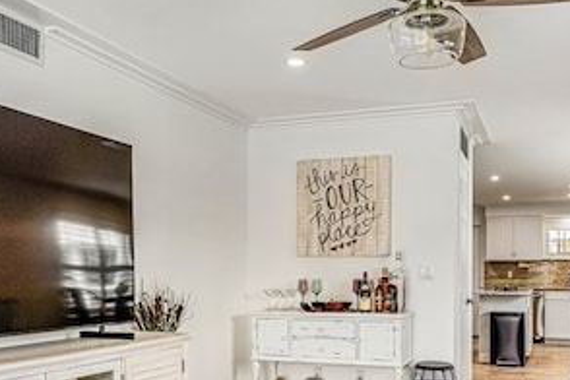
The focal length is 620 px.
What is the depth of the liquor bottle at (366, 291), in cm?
486.7
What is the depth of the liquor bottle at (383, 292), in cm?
484.8
